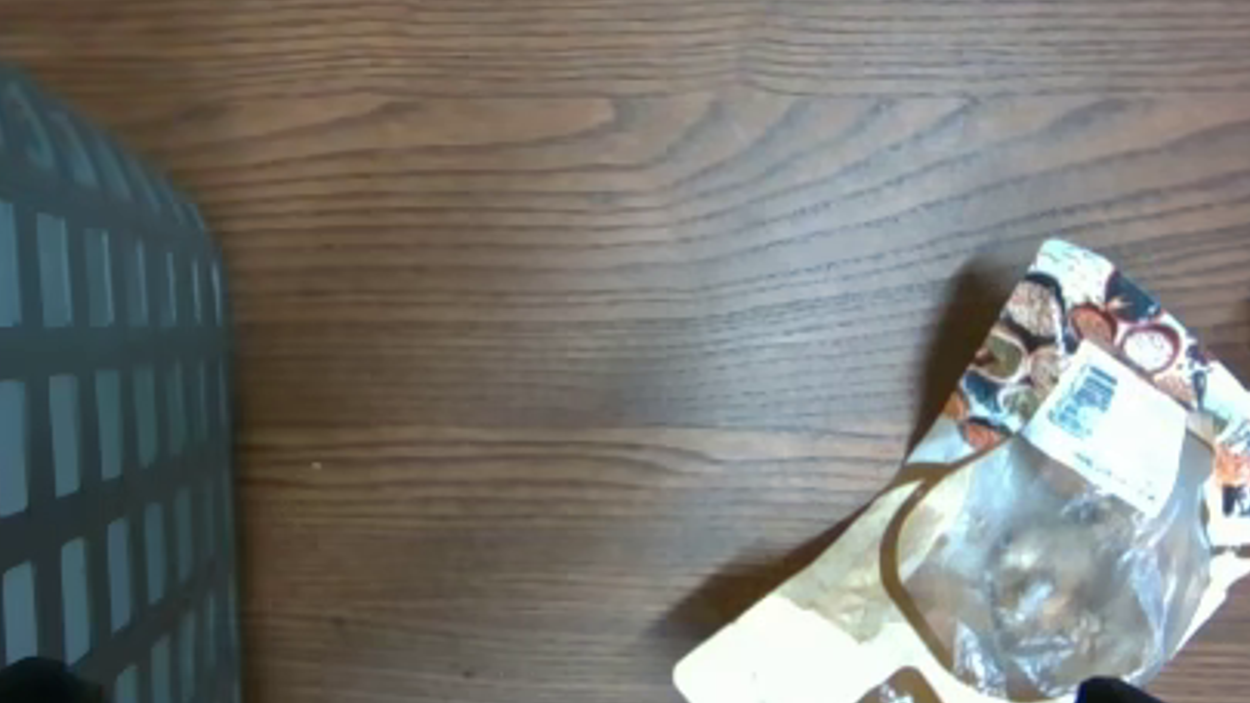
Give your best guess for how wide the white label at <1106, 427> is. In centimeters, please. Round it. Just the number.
5
